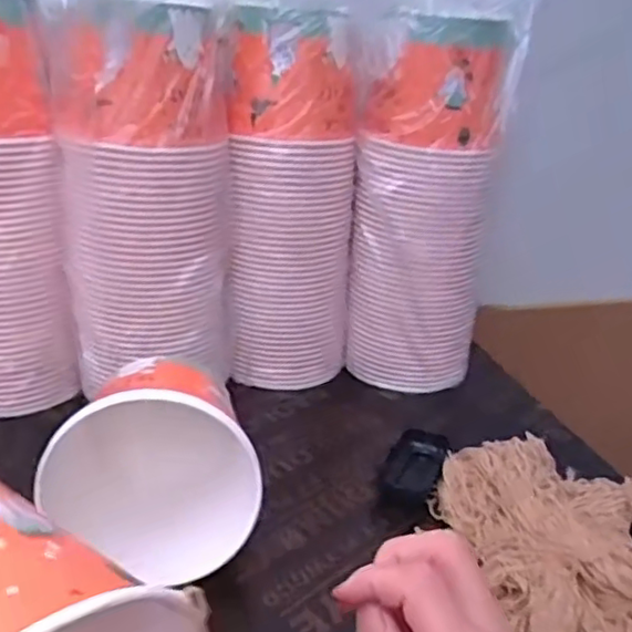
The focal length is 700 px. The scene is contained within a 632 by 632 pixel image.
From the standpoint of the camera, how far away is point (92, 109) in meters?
0.653

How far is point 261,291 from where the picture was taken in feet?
2.748

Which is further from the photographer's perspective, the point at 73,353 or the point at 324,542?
the point at 73,353

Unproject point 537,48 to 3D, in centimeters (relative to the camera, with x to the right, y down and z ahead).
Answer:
(25.1, -30.4, 79.9)

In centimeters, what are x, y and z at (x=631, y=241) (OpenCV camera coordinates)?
(52.5, -12.3, 116.7)

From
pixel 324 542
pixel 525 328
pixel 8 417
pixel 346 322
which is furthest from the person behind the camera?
pixel 525 328

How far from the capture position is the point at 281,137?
76.6 centimetres

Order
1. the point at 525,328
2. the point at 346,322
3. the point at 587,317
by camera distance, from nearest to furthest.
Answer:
the point at 346,322
the point at 587,317
the point at 525,328

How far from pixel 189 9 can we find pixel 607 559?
606 mm

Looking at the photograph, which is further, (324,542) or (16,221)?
(16,221)

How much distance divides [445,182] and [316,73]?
7.21 inches

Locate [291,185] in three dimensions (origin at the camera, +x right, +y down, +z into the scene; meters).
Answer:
(-0.027, -0.147, 0.788)

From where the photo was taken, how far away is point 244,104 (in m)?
0.772

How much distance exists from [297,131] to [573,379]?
0.963 metres

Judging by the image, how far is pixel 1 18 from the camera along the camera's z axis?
66.7 cm

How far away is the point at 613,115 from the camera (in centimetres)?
72.3

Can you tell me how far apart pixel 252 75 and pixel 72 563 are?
0.627 m

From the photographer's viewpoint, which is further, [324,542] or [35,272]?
[35,272]

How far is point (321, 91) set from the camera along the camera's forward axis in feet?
2.475

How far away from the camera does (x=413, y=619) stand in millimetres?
290

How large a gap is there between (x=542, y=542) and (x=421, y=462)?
0.190 metres

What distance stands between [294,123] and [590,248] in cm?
81.2

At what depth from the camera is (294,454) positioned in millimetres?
736
